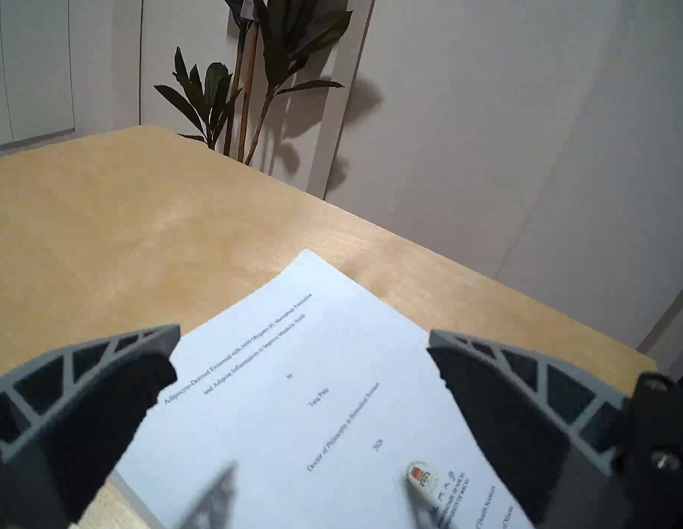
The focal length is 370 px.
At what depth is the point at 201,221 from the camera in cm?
36.9

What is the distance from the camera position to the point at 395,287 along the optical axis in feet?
1.18

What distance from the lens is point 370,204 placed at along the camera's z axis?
1.56m

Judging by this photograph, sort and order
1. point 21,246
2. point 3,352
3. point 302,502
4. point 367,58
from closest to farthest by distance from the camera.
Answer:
point 302,502
point 3,352
point 21,246
point 367,58

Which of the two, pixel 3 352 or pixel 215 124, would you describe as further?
pixel 215 124

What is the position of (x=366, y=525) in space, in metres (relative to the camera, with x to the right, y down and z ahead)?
(0.013, 0.129, 0.176)

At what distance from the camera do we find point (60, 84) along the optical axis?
1792 millimetres

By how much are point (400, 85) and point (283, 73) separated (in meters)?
0.45

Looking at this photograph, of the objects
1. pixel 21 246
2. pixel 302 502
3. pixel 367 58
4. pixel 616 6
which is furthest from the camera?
pixel 367 58

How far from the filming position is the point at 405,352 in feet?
0.90

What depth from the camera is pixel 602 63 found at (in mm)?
980

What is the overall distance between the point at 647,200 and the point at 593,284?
12.10 inches

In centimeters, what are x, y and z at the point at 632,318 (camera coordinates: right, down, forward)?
(93.8, 18.4, 111.8)

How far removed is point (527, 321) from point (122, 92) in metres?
2.23

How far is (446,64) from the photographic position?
1.19 meters

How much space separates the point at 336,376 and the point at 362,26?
4.367 ft

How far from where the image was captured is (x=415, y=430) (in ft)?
0.74

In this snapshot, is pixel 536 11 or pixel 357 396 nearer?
pixel 357 396

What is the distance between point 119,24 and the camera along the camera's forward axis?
155.2 cm

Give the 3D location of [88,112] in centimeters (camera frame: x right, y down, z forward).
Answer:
(-151.7, -89.9, 189.0)

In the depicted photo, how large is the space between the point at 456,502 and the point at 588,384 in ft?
0.53

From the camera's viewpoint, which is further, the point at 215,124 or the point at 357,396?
the point at 215,124

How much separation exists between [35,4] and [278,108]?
1.56 meters
